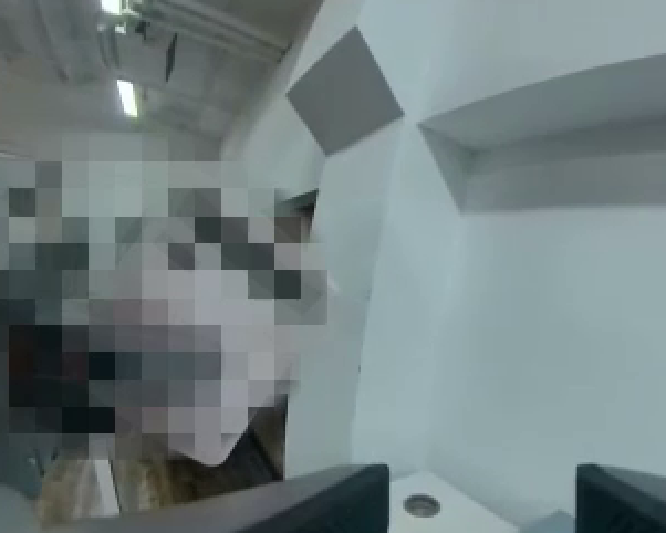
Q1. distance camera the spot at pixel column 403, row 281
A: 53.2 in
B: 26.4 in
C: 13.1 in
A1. B

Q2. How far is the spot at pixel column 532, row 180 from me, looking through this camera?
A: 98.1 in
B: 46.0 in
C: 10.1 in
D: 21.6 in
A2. D

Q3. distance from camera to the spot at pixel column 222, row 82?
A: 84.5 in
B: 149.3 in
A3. B

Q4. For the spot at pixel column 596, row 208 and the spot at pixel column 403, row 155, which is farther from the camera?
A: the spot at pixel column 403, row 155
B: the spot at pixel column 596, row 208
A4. A

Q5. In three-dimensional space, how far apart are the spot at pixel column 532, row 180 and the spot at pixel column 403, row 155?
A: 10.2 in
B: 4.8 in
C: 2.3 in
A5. A

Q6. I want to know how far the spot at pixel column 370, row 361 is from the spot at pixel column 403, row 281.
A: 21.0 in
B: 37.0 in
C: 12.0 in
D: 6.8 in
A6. D

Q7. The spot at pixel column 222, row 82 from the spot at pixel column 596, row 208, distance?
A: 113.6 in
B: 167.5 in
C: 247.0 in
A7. B

